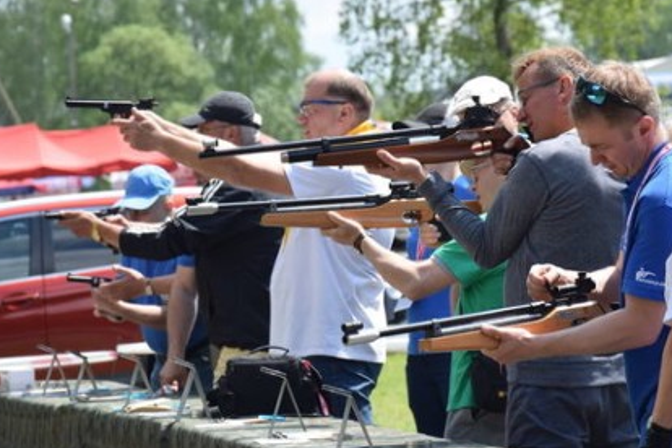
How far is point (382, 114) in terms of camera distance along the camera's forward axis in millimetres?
45831

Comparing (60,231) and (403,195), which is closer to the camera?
(403,195)

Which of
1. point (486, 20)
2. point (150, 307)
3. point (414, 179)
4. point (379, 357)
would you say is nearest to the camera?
point (414, 179)

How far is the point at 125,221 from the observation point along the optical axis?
8181 mm

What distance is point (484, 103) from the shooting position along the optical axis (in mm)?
5723

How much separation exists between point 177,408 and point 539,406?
1.58 metres

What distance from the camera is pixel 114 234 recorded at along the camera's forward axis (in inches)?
312

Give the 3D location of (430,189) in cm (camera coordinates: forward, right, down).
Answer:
(541, 29, -11)

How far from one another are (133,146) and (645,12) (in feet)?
77.7

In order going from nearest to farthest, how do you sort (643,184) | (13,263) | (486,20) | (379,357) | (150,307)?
(643,184) < (379,357) < (150,307) < (13,263) < (486,20)

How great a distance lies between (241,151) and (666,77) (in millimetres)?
38165

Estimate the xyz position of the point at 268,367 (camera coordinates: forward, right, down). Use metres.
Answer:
(5.85, -0.22, 0.47)

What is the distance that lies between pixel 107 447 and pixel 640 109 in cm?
261

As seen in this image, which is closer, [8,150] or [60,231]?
[60,231]

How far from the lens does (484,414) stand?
566 centimetres

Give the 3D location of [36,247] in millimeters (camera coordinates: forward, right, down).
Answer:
(13176, -2195, 172)

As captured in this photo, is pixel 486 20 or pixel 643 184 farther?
pixel 486 20

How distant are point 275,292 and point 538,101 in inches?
73.0

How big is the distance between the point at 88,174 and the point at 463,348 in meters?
27.7

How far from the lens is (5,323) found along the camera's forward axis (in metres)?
12.9

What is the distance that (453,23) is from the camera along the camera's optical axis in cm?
2797

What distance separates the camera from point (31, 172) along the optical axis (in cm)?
3181

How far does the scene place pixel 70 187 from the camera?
36.0 meters
